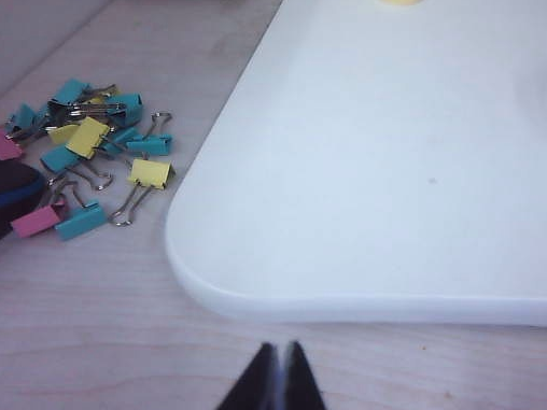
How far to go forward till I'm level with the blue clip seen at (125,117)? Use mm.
259 mm.

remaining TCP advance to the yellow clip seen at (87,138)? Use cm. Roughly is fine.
23 cm.

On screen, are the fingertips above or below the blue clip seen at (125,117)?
Below.

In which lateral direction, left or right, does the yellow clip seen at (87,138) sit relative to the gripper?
Left.

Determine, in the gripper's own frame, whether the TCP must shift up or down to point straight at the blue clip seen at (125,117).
Down.

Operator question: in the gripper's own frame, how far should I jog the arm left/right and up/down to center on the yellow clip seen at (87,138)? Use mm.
157 mm to the left, 67 mm down.

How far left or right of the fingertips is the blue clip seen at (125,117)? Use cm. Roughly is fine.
14 cm to the left.

